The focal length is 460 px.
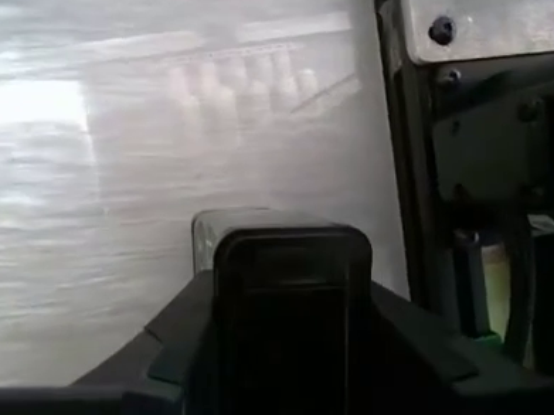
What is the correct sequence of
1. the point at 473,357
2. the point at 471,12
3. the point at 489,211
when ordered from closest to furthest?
the point at 473,357 < the point at 489,211 < the point at 471,12

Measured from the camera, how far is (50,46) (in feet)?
0.478

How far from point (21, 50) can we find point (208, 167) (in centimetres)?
7.3

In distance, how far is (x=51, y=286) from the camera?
0.488 ft

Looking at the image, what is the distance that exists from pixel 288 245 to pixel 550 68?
0.105 metres

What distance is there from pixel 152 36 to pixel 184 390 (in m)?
0.129

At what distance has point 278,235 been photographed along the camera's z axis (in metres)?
0.086

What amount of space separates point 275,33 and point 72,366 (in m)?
0.138

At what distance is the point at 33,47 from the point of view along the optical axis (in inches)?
5.68

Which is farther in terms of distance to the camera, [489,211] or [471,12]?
[471,12]

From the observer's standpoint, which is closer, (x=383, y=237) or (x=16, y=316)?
(x=16, y=316)

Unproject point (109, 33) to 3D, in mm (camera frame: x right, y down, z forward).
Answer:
(-57, -59, 150)

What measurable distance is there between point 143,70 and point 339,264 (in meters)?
0.105

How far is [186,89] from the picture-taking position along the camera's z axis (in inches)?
6.21

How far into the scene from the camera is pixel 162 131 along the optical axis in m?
0.156

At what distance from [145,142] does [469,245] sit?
0.118 metres

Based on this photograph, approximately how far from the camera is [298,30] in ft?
0.549

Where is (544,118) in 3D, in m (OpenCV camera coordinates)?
(0.066, -0.022, 0.119)

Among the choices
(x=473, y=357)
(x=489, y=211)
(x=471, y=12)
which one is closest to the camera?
(x=473, y=357)

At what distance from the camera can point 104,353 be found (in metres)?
0.154

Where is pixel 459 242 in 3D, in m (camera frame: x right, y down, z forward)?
(0.063, 0.012, 0.164)

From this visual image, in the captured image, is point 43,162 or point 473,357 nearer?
point 473,357

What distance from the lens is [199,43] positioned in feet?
0.519
